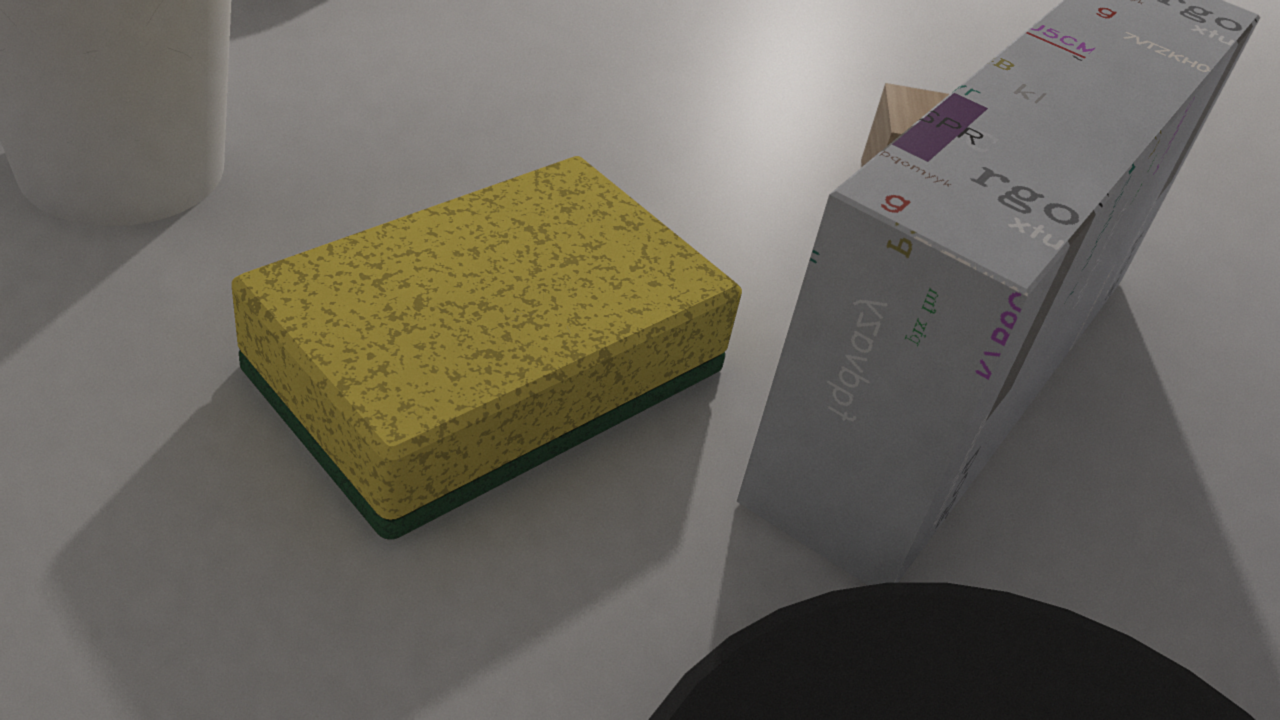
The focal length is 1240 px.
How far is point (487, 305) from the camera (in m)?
0.290
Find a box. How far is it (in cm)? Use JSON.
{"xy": [976, 269], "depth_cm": 22.3}
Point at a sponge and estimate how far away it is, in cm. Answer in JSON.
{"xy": [479, 337], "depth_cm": 28.2}
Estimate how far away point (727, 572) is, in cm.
28.0
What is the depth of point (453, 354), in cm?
27.6
